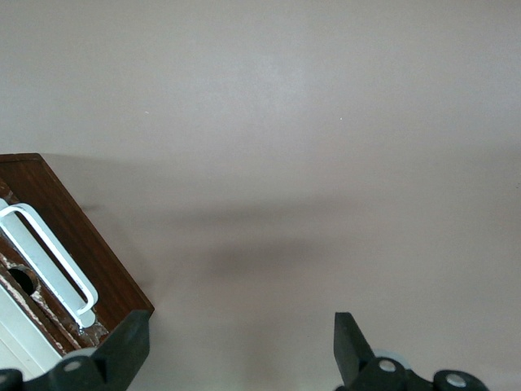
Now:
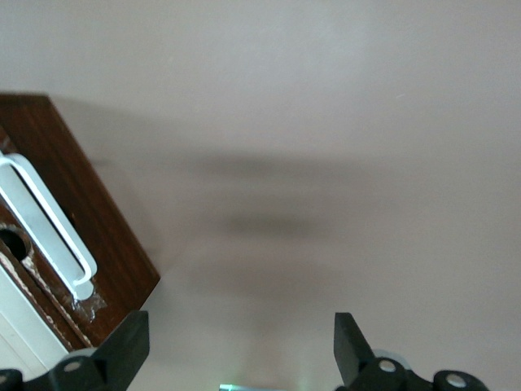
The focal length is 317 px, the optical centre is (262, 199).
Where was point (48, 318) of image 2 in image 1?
[57, 344]
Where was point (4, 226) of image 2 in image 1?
[14, 265]
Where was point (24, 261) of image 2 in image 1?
[33, 295]
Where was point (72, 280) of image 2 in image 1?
[76, 310]
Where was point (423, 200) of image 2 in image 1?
[374, 200]
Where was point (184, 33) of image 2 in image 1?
[155, 90]
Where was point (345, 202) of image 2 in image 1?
[309, 211]
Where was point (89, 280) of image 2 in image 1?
[91, 310]
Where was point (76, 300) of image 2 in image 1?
[81, 327]
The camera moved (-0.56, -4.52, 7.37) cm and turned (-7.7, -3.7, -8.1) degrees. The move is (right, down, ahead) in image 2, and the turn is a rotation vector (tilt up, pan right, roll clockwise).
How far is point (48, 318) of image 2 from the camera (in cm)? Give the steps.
Same point in image 1: (57, 344)
Lens distortion: small
With the camera's turn undone = (57, 344) rotated by (7.7, 3.7, 8.1) degrees = (79, 265)
Disparity in y = 265 - 318 = -53 px
Pixels from centre = 265 - 199 = 66 px
Depth = (focal length · move down - pixels from centre · move ahead) / disparity = (317 · (-4.52) - 66 · 7.37) / (-53) = (-1432.84 - 486.42) / (-53) = -1919.26 / (-53) = 36.2 cm
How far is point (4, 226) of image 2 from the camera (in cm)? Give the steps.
Same point in image 1: (14, 265)
Lens distortion: small
With the camera's turn undone = (14, 265) rotated by (7.7, 3.7, 8.1) degrees = (44, 188)
Disparity in x = 44 - 4 = 40 px
Pixels from centre = 44 - 262 = -218 px
Depth = (focal length · move right - pixels from centre · move ahead) / disparity = (317 · (-0.56) - (-218) · 7.37) / 40 = (-177.52 - (-1606.66)) / 40 = 1429.14 / 40 = 35.7 cm
